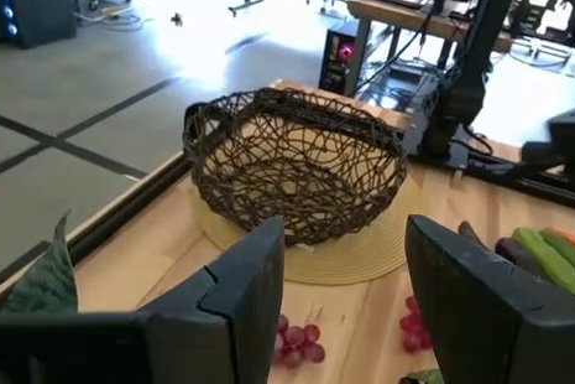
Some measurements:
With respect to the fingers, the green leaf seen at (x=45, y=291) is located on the left.
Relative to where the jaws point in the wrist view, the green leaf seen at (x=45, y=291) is 9cm down.
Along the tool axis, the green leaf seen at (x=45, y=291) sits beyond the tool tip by 10cm.
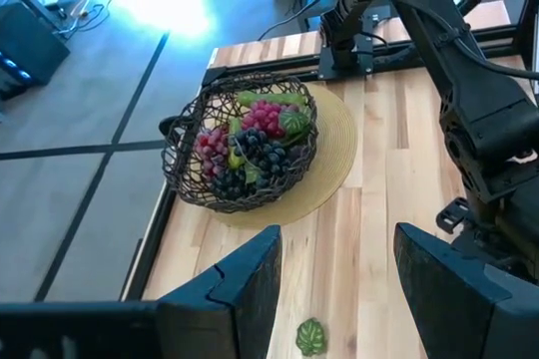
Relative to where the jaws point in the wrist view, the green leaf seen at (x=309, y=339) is 33cm down.
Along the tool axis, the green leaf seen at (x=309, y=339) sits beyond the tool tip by 27cm.
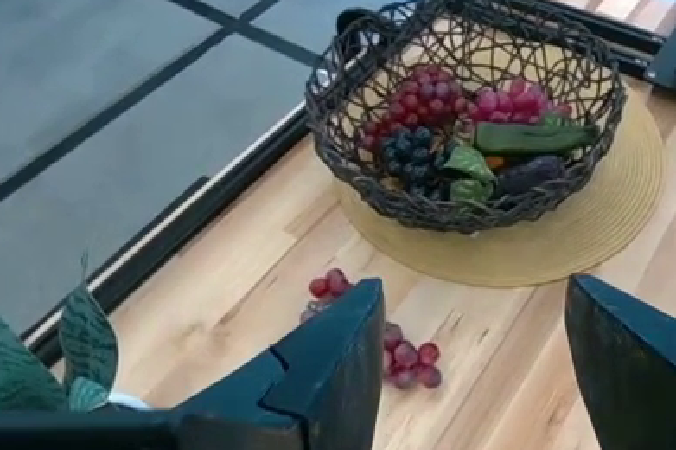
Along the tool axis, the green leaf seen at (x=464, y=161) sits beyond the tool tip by 39cm.
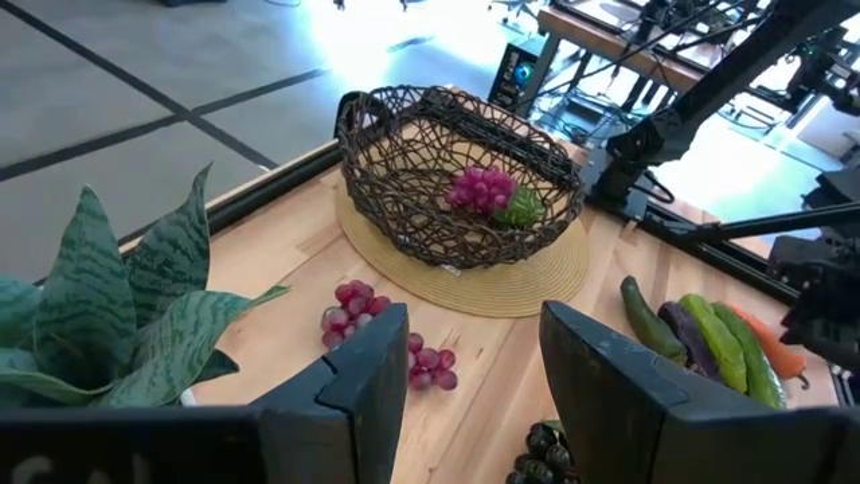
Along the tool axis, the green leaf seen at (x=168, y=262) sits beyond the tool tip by 11cm.
